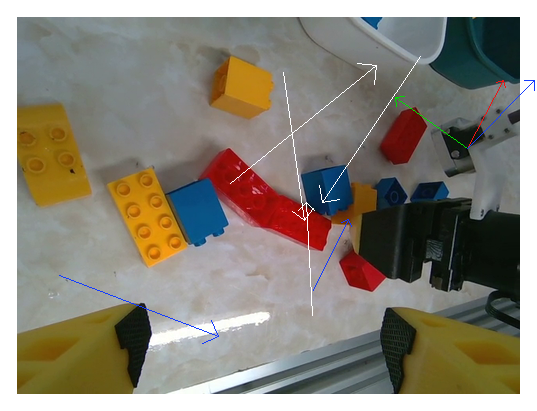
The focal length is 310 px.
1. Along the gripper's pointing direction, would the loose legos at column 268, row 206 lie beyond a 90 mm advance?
yes
